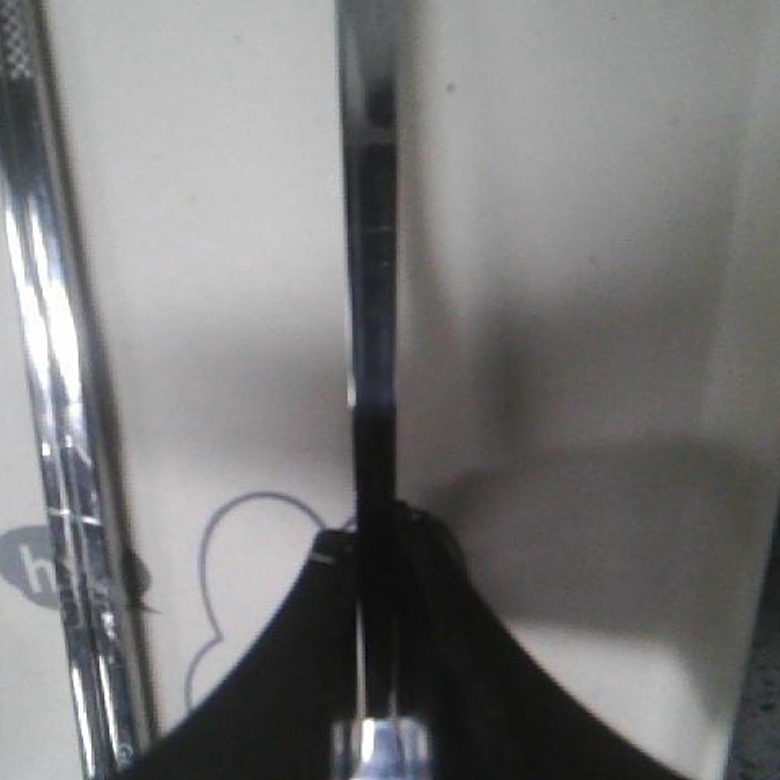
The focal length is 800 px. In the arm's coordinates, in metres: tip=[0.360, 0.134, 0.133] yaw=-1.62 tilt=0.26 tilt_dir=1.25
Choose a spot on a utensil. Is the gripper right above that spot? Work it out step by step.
Utensil: at (111, 713)
Going straight down, the gripper lands at: (410, 534)
Error right in the image ≈ -0.060 m
Error up in the image ≈ -0.043 m
Image right, in the arm's axes = (cos(yaw), sin(yaw)) = (cos(-1.62), sin(-1.62)) = (-0.049, -0.999)
Image up, in the arm's axes = (-sin(yaw), cos(yaw)) = (0.999, -0.049)
Move = error right · image right + error up · image up = -0.060 · (-0.049, -0.999) + (-0.043) · (0.999, -0.049) = (-0.040, 0.062) m
New position = tip + move = (0.360, 0.134) + (-0.040, 0.062) = (0.320, 0.196) m
Length of the move = √((-0.040)² + 0.062²) = 0.074 m
Lined up (within 0.02 m)? 0.074 ≥ 0.02, so no
